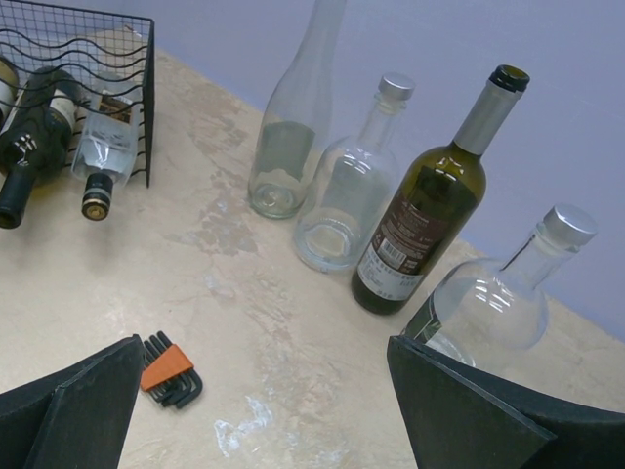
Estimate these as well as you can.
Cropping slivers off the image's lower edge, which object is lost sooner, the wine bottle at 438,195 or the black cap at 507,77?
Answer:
the wine bottle
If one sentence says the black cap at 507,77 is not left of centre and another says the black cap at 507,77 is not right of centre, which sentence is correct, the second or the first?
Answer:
the first
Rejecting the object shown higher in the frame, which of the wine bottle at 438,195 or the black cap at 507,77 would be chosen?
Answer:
the wine bottle
